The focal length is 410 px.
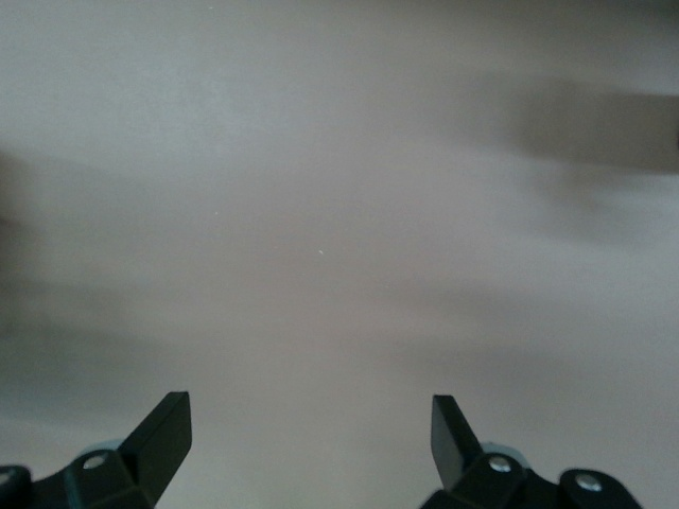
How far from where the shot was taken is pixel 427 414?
595 millimetres

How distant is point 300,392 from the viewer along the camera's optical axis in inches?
23.36

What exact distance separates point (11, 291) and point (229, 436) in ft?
1.223

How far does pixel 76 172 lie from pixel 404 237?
1.468 ft

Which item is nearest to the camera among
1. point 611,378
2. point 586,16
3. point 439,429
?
point 439,429

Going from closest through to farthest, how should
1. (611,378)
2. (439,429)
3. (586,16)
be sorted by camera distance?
1. (439,429)
2. (586,16)
3. (611,378)

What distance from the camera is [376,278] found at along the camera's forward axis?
1.844ft

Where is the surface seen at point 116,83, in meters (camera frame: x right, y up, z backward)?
(-0.291, 0.223, -0.524)

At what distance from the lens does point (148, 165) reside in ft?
1.777

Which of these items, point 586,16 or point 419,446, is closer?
point 586,16

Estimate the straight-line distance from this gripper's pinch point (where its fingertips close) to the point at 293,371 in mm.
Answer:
441

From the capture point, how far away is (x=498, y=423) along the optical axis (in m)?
0.596

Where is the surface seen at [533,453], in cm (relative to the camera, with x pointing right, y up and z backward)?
(28.3, -29.2, -60.3)

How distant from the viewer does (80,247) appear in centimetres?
56.2

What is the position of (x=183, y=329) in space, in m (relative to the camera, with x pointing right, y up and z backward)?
(-0.225, -0.104, -0.580)

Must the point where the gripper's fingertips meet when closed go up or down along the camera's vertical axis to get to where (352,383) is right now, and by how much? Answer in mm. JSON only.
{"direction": "down", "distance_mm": 123}

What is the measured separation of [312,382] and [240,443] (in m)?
0.148

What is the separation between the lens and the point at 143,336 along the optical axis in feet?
1.911

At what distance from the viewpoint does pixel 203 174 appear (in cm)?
54.2

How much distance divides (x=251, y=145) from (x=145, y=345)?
321mm

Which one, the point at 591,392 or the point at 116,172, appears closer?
the point at 116,172

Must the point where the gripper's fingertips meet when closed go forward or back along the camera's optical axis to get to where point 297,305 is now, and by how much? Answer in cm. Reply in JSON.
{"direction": "forward", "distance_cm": 40.7}

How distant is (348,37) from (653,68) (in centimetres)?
38.4

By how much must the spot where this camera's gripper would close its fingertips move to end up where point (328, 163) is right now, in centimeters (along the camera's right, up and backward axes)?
(-0.7, 18.0, -37.3)

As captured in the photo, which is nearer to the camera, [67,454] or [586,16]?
[586,16]

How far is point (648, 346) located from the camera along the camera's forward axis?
0.572 meters

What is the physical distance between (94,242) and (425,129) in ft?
1.546
